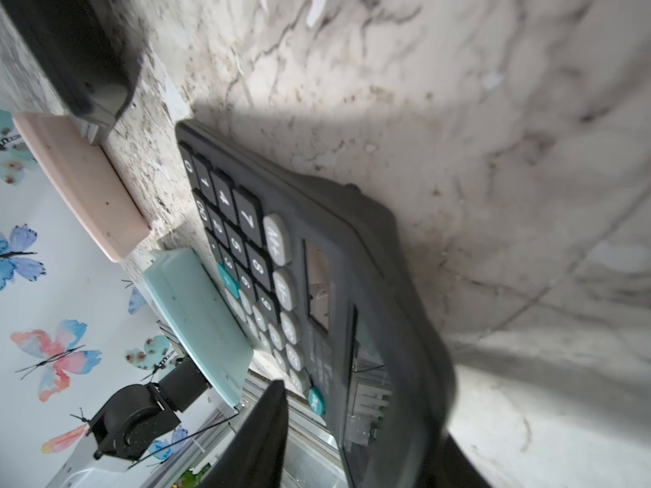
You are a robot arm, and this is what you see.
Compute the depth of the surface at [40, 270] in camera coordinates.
approx. 23.0 inches

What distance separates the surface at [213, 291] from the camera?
approx. 9.3 inches

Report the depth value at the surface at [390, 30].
approx. 2.4 inches

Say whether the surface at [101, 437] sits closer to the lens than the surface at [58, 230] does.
yep

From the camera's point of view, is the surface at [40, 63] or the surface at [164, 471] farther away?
the surface at [164, 471]

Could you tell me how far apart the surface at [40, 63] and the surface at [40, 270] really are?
approx. 26.5 inches

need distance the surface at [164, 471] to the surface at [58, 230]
approx. 23.8 inches

